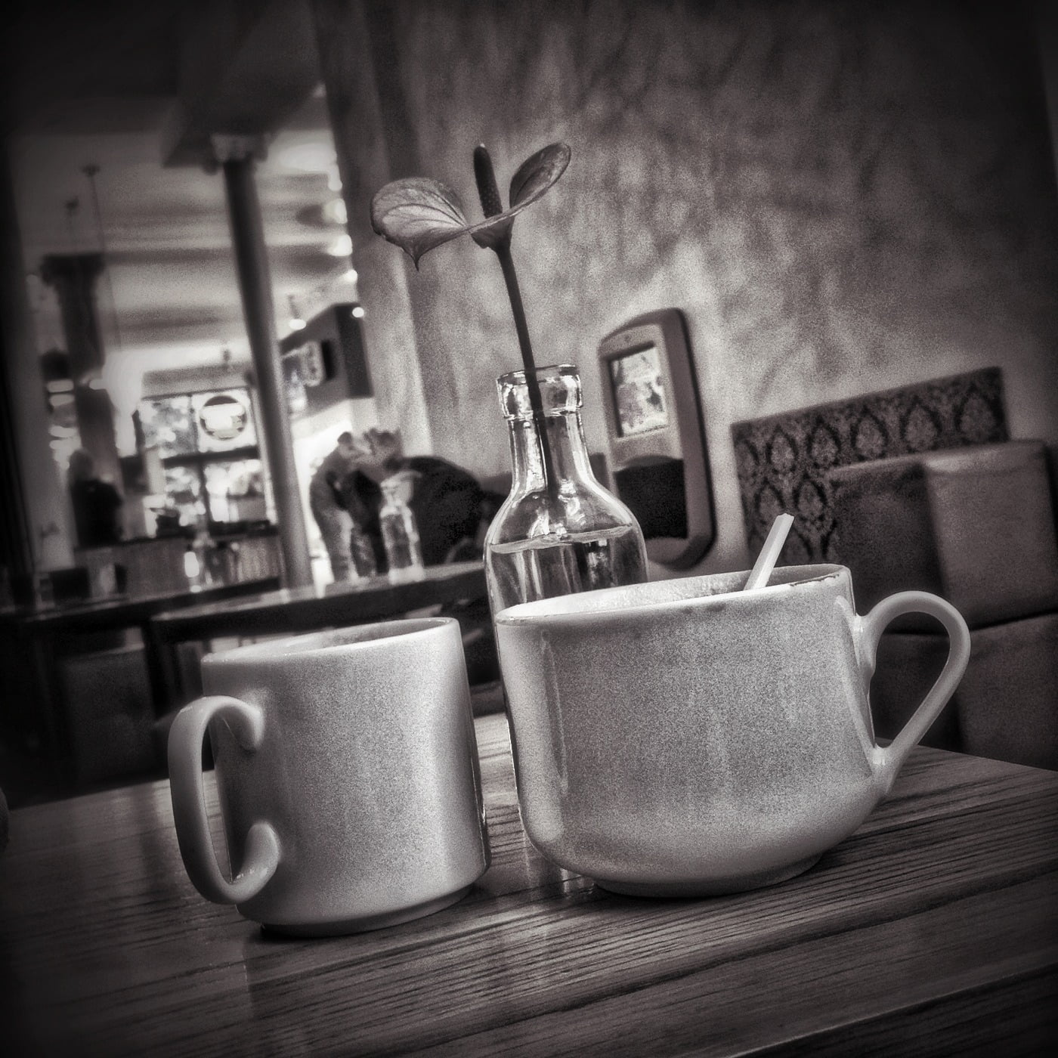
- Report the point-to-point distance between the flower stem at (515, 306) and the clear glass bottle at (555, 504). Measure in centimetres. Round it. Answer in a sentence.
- The segment joining the flower stem at (515, 306) and the clear glass bottle at (555, 504) has a length of 7 cm.
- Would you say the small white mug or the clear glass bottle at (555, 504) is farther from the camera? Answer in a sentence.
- Comparing the small white mug with the clear glass bottle at (555, 504), the object at greater depth is the clear glass bottle.
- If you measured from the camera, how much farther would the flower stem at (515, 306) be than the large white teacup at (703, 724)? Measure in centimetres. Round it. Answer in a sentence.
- The flower stem at (515, 306) sits deeper in the scene than the large white teacup at (703, 724), by 14 cm.
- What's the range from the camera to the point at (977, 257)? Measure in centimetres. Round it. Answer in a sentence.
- The image puts the point at (977, 257) at a depth of 80 cm.
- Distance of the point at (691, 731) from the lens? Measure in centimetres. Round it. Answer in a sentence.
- Seen from the camera, the point at (691, 731) lies at a depth of 42 cm.
